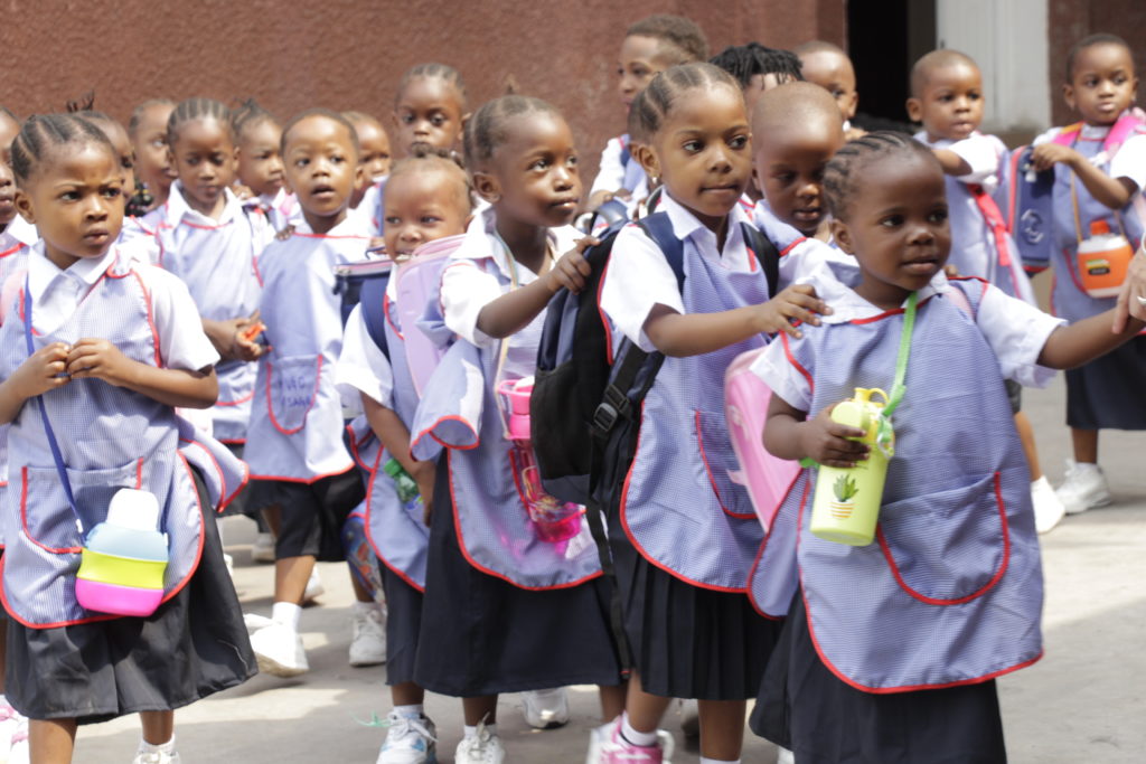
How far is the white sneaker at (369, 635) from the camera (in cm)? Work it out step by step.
Opposite edges: (367, 603), (367, 667)
True size across the line of sight: about 18.7 cm
Apparent size = 667 - 603 = 64 px
Focal length: about 1670 px
Depth = focal length * true size / apparent size = 1670 * 18.7 / 64 = 488.0 cm
